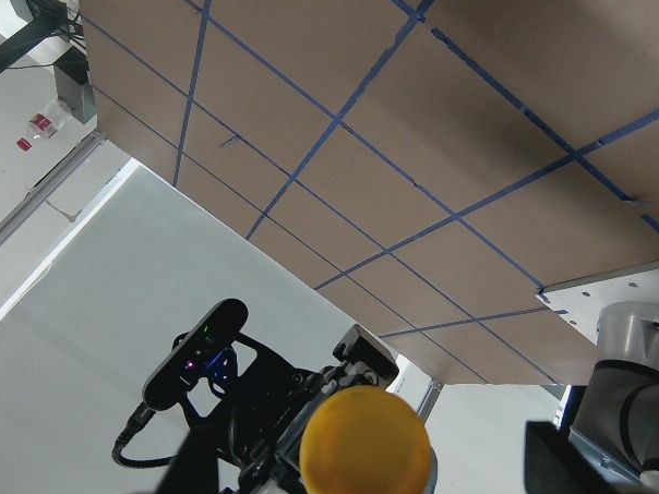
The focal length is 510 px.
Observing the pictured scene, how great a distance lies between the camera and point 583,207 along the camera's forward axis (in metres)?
0.642

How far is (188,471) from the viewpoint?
0.120 metres

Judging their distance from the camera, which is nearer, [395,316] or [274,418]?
[274,418]

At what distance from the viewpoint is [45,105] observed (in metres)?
1.364

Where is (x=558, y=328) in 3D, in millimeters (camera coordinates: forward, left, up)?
(919, -415, -149)

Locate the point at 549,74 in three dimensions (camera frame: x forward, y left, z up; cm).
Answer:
(51.9, -22.4, 17.6)

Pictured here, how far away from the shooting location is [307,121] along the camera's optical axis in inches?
31.87

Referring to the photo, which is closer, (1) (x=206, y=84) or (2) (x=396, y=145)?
(2) (x=396, y=145)

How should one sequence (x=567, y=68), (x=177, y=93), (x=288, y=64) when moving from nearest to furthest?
(x=567, y=68)
(x=288, y=64)
(x=177, y=93)

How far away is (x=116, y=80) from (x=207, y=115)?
0.242 m

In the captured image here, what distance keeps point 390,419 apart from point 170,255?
94.68 inches

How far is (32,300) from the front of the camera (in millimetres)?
2258

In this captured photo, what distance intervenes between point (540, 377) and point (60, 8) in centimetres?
132.6

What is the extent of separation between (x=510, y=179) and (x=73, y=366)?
2.159 metres

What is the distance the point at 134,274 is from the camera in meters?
2.380

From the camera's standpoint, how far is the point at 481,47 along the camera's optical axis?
53.6 centimetres

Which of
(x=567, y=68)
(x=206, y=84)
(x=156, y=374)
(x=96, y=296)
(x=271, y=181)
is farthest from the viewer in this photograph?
(x=96, y=296)

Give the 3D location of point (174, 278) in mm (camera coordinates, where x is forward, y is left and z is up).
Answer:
(2413, 739, -151)

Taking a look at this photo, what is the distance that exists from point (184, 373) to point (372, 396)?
19.7 centimetres

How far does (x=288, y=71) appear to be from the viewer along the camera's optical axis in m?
0.734

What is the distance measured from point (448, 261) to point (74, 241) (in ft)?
6.551

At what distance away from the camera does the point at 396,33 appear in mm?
580

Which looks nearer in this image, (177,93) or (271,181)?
(177,93)
